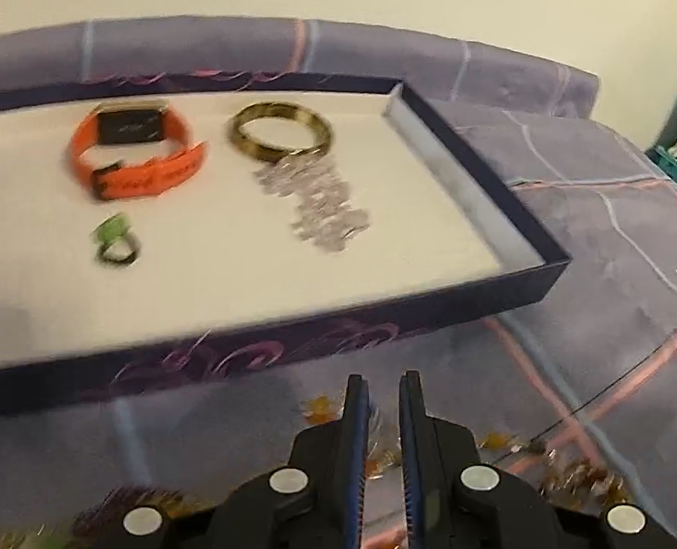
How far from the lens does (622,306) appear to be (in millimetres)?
243

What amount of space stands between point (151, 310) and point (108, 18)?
23.9 cm

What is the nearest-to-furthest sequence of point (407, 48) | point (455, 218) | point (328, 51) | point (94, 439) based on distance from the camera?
point (94, 439)
point (455, 218)
point (328, 51)
point (407, 48)

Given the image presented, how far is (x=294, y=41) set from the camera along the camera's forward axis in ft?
1.10

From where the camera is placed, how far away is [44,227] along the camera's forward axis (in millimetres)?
188

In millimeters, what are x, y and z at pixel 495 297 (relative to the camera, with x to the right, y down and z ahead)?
(69, 10, 202)

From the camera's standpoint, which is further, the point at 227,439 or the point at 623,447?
the point at 623,447

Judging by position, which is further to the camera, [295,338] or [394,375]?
[394,375]

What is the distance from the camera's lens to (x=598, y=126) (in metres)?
0.45

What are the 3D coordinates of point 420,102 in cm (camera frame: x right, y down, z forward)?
(5.4, -11.6, 30.3)

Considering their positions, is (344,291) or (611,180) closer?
(344,291)

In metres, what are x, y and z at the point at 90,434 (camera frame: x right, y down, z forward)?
(-0.084, 0.053, 0.137)

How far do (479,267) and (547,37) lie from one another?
38.8cm

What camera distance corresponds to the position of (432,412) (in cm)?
17.3

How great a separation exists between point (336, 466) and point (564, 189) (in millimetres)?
308

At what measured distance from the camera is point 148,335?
0.551ft

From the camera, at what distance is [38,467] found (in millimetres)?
123

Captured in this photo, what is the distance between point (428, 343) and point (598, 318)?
11.1cm

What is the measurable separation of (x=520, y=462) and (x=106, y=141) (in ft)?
0.84

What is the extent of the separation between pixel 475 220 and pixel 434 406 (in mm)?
131

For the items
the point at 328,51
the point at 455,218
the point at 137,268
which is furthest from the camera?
the point at 328,51

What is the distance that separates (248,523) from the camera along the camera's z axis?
0.07 metres

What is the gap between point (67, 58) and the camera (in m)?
0.26
